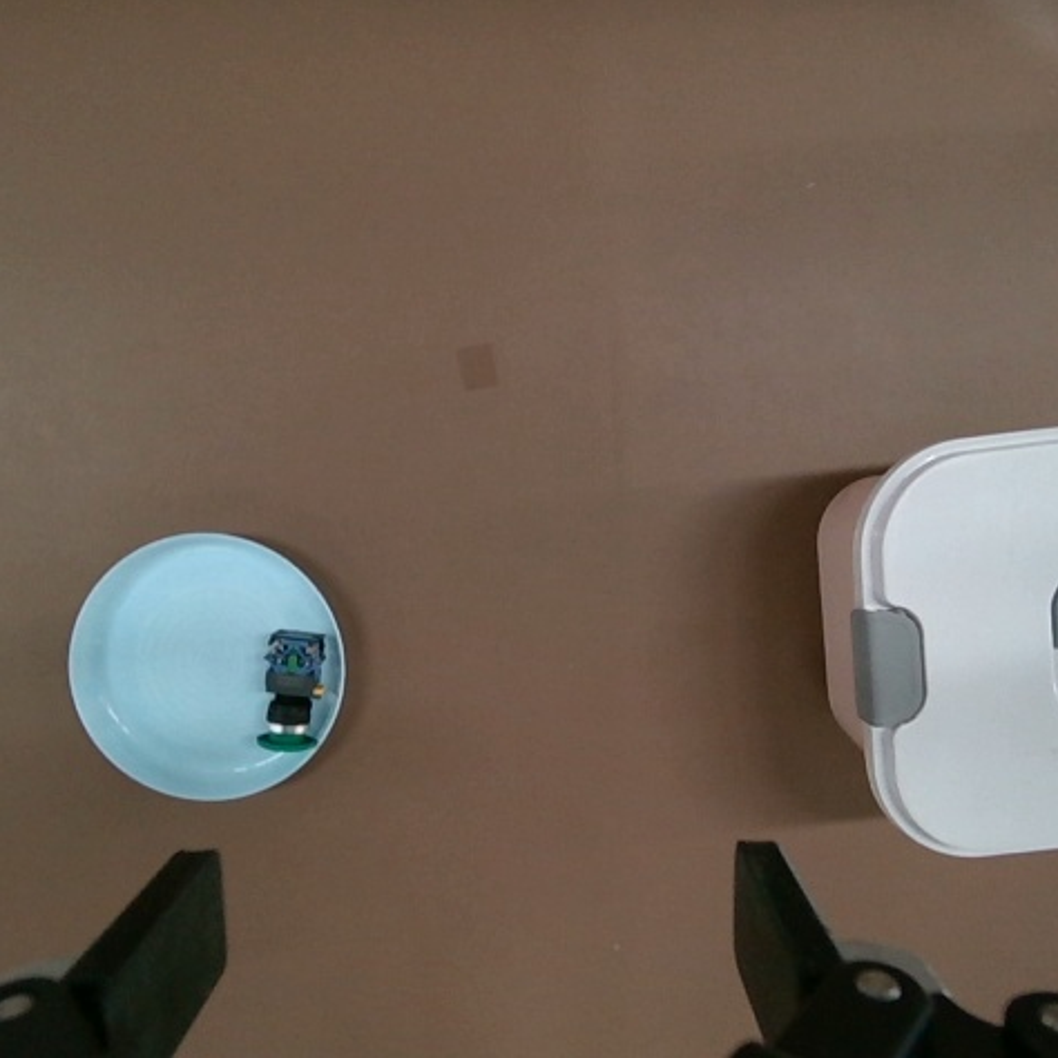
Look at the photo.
The width across the light blue plate near column 181, row 617 works out to 18.4 cm.
The range from the camera to the light blue plate near column 181, row 617 is 59.8 cm.
